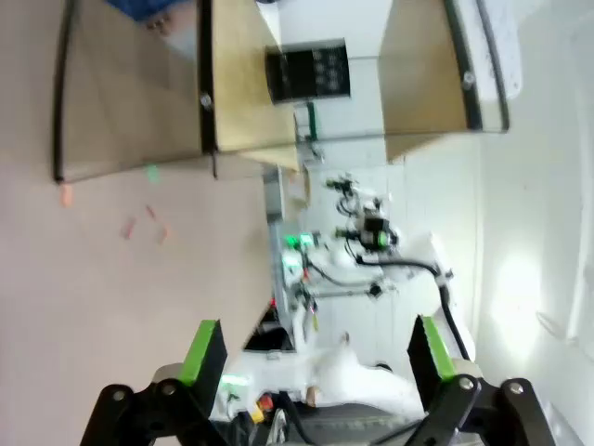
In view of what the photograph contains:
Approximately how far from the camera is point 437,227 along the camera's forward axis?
3437 mm

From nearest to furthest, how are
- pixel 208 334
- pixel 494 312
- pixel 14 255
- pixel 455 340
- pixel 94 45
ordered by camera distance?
1. pixel 208 334
2. pixel 14 255
3. pixel 94 45
4. pixel 455 340
5. pixel 494 312

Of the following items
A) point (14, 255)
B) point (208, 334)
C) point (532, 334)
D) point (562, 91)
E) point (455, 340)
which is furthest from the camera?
point (532, 334)

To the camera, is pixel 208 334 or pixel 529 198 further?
pixel 529 198

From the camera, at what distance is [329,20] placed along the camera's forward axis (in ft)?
7.896

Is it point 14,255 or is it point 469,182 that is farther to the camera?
point 469,182

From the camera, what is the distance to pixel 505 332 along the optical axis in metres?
2.813

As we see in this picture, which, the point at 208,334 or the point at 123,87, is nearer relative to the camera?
the point at 208,334

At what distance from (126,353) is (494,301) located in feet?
11.414

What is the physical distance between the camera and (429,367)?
0.108 meters

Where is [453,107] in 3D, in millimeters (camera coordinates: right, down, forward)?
(111, -99, 219)

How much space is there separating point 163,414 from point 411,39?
367 mm

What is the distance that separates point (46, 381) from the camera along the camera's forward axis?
0.675 feet

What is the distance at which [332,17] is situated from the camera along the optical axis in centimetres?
237.1

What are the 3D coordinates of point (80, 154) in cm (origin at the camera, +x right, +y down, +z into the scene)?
(-22.5, -8.6, 27.9)

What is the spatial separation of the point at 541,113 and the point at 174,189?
9.749 ft

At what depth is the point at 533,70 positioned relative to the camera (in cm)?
218.2

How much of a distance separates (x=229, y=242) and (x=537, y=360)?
2.932m

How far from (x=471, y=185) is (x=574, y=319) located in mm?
1861

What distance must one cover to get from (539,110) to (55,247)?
3180 mm

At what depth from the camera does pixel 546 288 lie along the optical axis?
2.264 meters

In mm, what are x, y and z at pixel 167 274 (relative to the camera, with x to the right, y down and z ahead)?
(-196, 49, 453)

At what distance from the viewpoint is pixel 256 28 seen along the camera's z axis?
0.339m
